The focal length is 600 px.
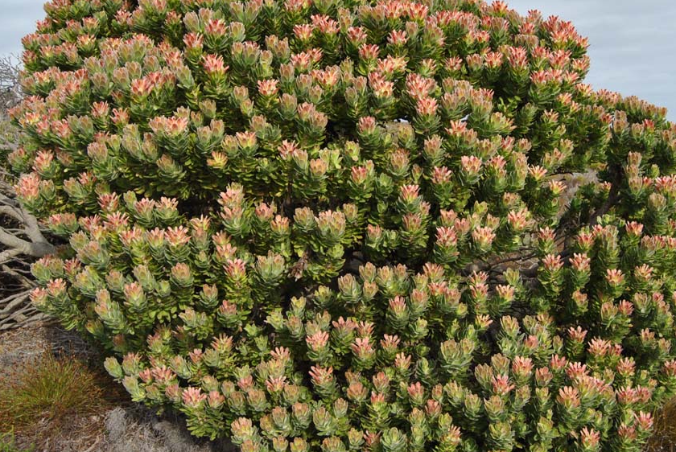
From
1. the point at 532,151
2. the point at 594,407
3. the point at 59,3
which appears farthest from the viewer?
the point at 59,3

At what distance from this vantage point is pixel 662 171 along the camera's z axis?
472 cm

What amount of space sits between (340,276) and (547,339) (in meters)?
1.49

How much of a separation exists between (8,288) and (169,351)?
4628 mm

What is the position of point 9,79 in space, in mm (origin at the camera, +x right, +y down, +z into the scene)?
(-6614, -2967, 12270)

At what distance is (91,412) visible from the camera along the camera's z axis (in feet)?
17.6

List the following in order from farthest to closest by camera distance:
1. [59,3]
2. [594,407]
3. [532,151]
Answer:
[59,3], [532,151], [594,407]

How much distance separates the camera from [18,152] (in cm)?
514

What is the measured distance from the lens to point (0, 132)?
8210 millimetres

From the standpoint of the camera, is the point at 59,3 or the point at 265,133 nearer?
the point at 265,133

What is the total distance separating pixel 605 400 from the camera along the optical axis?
381cm

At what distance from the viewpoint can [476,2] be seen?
5291mm

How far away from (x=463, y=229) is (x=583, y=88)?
70.0 inches

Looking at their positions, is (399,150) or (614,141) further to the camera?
(614,141)

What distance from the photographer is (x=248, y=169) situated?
12.9ft

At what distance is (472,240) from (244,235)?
4.88 feet

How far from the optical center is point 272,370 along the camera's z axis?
397cm

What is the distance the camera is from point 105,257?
13.1 ft

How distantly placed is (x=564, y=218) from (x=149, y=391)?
11.5ft

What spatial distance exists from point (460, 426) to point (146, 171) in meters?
2.71

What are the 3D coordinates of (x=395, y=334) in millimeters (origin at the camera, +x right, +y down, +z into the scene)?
(391, 734, 4028)

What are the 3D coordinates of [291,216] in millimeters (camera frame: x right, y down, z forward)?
(-339, -70, 4430)
